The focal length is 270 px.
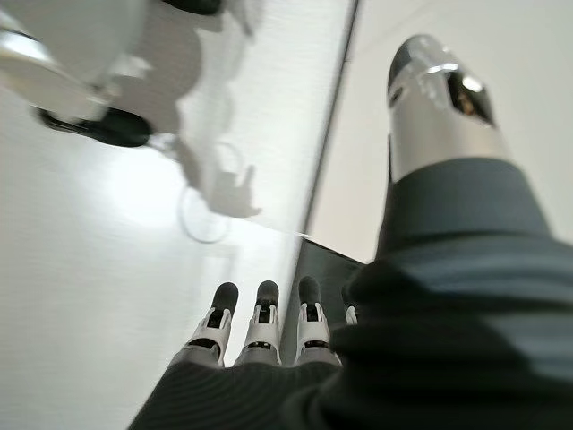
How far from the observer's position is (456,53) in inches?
14.02

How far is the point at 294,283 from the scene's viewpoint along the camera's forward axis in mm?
680

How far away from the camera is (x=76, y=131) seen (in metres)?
0.533

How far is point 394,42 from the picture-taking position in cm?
48.1

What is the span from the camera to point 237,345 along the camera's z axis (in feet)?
2.180
